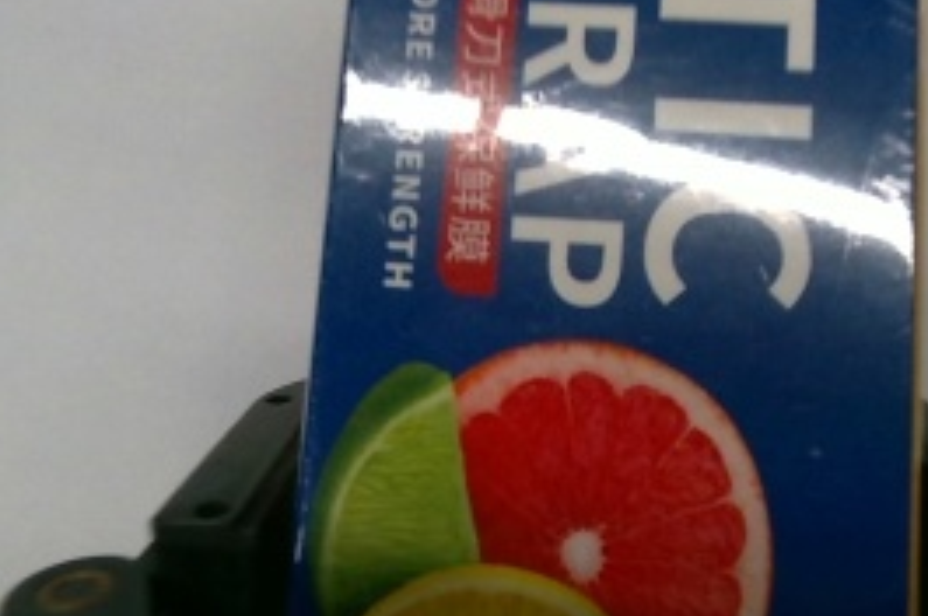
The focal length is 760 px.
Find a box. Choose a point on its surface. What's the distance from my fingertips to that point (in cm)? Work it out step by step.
Where the fingertips would meet: at (573, 415), depth ≈ 11.2 cm
Box: at (614, 386), depth ≈ 6.4 cm
Forward = object depth - fingertip depth = 6.4 - 11.2 = -4.8 cm
Right of the fingertips ≈ 0.0 cm
Down from the fingertips ≈ -0.5 cm
Straight-line distance = sqrt(forward^2 + right^2 + down^2) = sqrt((-4.8)^2 + 0.0^2 + (-0.5)^2) = 4.8 cm
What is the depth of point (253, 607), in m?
0.062
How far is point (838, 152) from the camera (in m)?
0.063
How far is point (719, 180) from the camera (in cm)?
6.5
